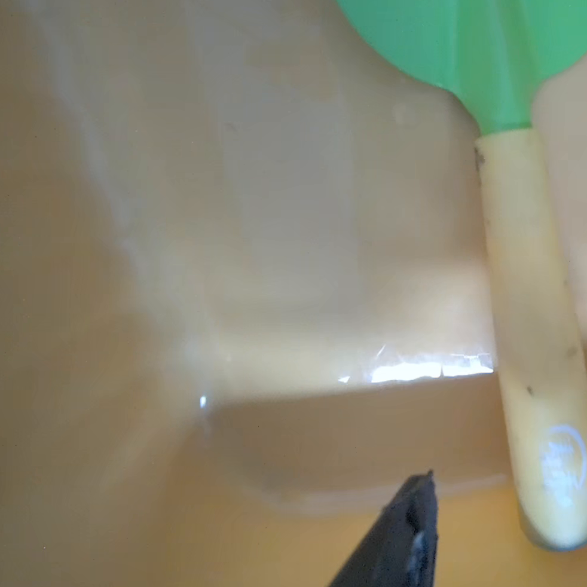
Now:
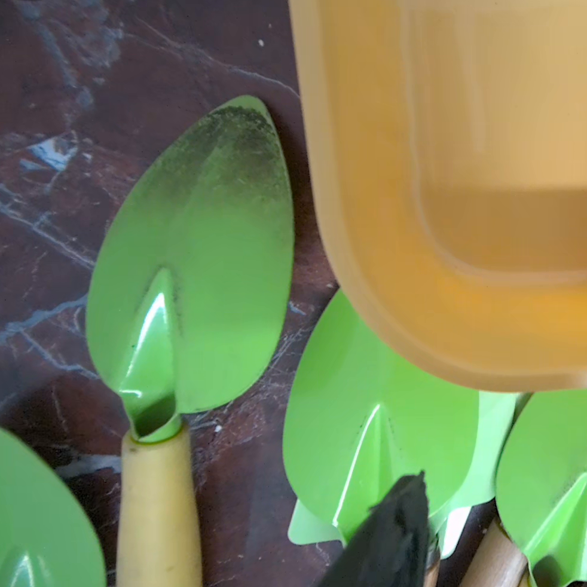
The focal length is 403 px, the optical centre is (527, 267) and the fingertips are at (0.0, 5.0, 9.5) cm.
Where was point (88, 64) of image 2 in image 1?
out of view
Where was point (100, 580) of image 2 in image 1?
out of view
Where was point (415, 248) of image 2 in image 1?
[206, 496]
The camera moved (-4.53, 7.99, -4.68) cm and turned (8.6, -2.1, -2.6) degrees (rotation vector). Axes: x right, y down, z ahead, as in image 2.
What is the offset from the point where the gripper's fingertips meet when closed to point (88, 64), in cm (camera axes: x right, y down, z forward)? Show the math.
Match in image 1: out of view, so can't triangulate
Estimated depth ≈ 13.6 cm
Right of the camera ≈ -14.9 cm
Down from the camera ≈ -6.4 cm
From the fingertips = (right, down, depth) - fingertips = (-14.9, -6.4, 13.6) - (0.0, 5.0, 9.5) = (-14.9, -11.4, 4.1) cm
Would closing now pinch that exact spot? no
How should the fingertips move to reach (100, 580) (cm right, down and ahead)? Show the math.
Match in image 1: out of view, so can't triangulate
Estimated depth ≈ 16.0 cm
Right of the camera ≈ -17.1 cm
Down from the camera ≈ 11.7 cm
From the fingertips = (right, down, depth) - fingertips = (-17.1, 11.7, 16.0) - (0.0, 5.0, 9.5) = (-17.1, 6.7, 6.5) cm
Would closing now pinch that exact spot? no
